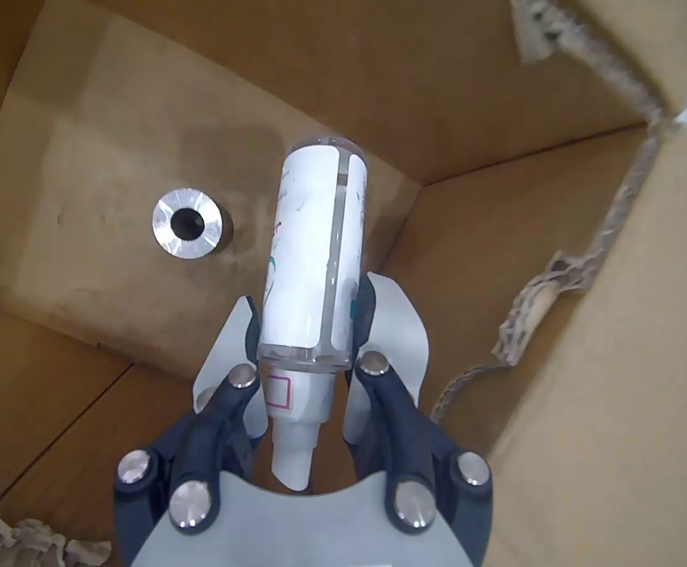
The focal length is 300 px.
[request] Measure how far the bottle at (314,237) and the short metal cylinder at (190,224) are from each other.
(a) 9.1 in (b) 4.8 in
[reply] (b) 4.8 in
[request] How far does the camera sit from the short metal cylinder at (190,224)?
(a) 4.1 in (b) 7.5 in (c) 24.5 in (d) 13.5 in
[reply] (b) 7.5 in
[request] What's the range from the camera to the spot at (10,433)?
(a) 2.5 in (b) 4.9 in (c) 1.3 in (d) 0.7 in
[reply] (b) 4.9 in
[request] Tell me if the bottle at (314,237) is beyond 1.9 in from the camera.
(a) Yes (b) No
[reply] (a) Yes
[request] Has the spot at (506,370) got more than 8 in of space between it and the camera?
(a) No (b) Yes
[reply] (a) No
